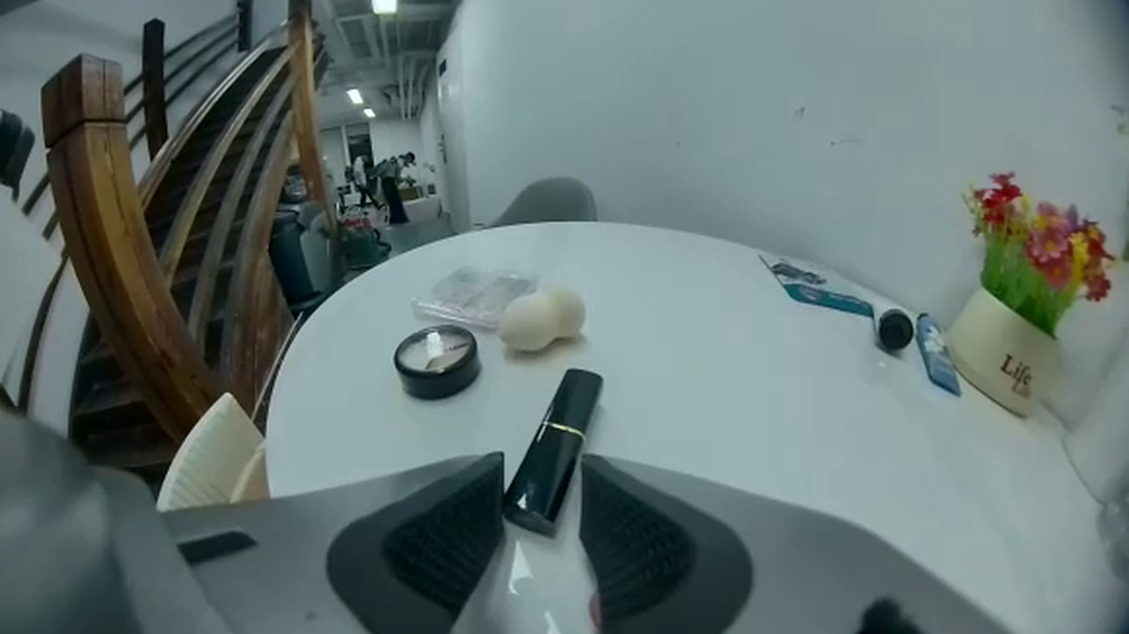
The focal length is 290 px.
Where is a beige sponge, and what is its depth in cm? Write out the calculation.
Location: (544, 319)
Edge pixels: (499, 336), (583, 304)
Size in the image = √((583 - 499)² + (336 - 304)²) = 90 px
Physical size ≈ 5.6 cm
Distance from the camera = focal length × physical size / size in the image = 290 × 5.6 / 90 = 18.0 cm
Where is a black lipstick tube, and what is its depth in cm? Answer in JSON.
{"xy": [555, 446], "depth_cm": 11.4}
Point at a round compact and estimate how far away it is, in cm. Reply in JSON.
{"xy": [437, 362], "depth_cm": 15.8}
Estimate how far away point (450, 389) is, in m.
0.157
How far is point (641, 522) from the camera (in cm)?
7.1
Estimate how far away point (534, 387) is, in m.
0.167
